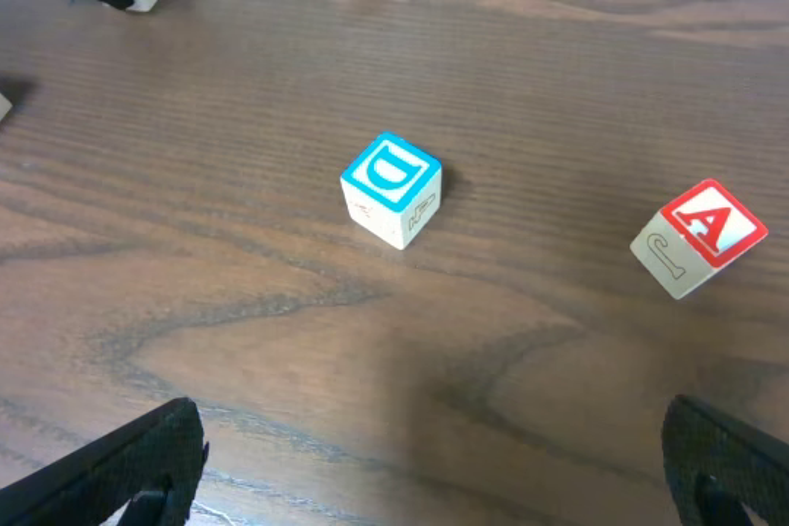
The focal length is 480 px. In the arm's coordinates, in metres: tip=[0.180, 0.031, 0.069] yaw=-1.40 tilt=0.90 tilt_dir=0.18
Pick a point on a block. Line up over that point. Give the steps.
Block: pixel (703, 228)
Where the gripper would land: (427, 464)
Error right in the image ≈ 0.101 m
Error up in the image ≈ 0.079 m
Image right, in the arm's axes = (cos(yaw), sin(yaw)) = (cos(-1.40), sin(-1.40)) = (0.170, -0.985)
Image up, in the arm's axes = (-sin(yaw), cos(yaw)) = (0.985, 0.170)
Move = error right · image right + error up · image up = 0.101 · (0.170, -0.985) + 0.079 · (0.985, 0.170) = (0.095, -0.086) m
Target = tip + move = (0.180, 0.031) + (0.095, -0.086) = (0.275, -0.055) m
Distance to move = √(0.095² + (-0.086)²) = 0.128 m
Lined up before moving (within 0.02 m)? 0.128 ≥ 0.02, so no
